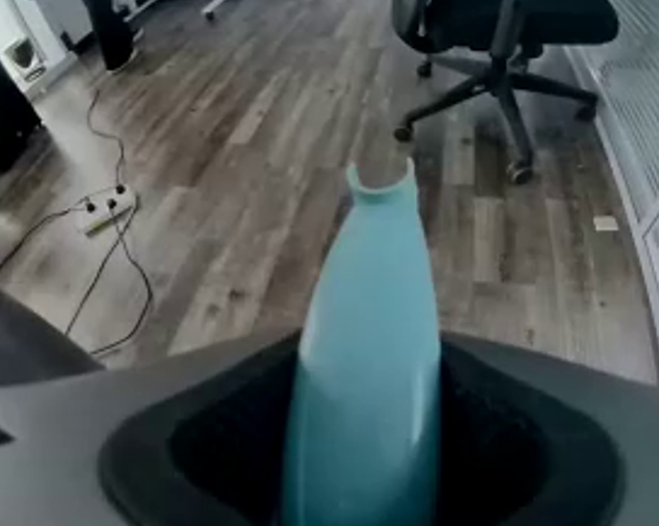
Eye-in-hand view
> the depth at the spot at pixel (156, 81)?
70.8 in
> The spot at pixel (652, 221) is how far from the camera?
26.8 in
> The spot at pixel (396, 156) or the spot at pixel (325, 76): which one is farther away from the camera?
The spot at pixel (325, 76)
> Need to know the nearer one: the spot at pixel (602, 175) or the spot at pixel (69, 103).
The spot at pixel (602, 175)
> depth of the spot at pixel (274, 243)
41.7 in
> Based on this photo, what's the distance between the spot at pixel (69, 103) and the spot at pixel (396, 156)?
84.1 in
